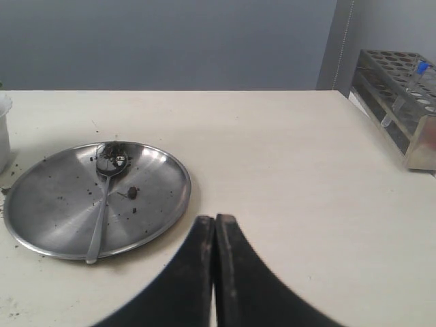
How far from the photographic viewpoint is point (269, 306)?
0.065 meters

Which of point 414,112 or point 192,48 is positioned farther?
point 192,48

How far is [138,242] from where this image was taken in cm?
33.2

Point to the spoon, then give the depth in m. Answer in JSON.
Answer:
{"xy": [103, 205], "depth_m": 0.385}

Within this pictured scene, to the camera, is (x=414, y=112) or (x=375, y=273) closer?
(x=375, y=273)

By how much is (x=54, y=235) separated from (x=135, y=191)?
0.328 feet

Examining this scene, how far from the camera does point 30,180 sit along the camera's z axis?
0.396 m

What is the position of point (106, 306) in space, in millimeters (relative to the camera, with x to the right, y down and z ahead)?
(-95, 135, 293)

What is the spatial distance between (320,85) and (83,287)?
833 mm

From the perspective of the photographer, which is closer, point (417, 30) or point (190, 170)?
point (190, 170)

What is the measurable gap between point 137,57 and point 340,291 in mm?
712

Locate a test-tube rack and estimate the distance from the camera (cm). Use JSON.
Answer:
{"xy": [402, 89], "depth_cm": 50.3}

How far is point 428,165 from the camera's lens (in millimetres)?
471

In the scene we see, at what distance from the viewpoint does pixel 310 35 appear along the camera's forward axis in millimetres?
882

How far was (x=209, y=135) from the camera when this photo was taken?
538 millimetres

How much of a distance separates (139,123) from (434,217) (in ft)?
1.433

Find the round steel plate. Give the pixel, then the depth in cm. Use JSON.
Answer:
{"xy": [41, 225], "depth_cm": 35.4}

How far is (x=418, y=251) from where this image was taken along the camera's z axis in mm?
358

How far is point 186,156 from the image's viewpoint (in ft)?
1.593

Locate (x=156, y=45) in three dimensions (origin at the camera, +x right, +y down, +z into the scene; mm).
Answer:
(-150, -258, 833)
